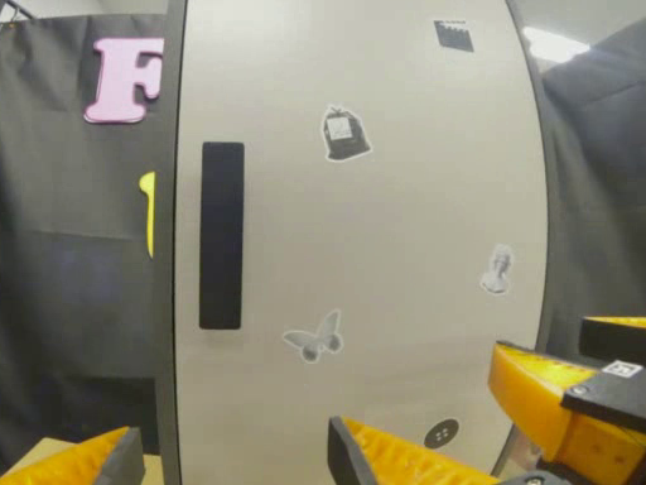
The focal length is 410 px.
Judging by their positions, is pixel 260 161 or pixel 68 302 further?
pixel 68 302

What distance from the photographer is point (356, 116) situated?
33.4cm

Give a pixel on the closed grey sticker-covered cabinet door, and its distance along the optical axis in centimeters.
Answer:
(375,263), 33.8 centimeters

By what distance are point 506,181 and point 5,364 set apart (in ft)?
3.262

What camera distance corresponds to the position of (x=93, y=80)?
0.786 metres

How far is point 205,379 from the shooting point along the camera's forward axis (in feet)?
0.991

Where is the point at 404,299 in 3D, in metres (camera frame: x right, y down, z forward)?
(0.073, 0.056, 0.347)

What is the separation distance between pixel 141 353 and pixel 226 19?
74.8 cm

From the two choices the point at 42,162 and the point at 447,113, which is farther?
the point at 42,162

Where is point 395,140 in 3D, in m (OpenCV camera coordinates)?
(0.067, -0.099, 0.344)

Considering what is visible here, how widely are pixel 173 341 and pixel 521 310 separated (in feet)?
1.124

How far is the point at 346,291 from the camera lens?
331 mm

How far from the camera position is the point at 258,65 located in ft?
1.024

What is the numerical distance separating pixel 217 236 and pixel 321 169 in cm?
10.4

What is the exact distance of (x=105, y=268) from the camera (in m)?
0.749

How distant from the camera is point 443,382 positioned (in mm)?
364

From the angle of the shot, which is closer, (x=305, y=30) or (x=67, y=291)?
(x=305, y=30)

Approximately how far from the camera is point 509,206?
380mm
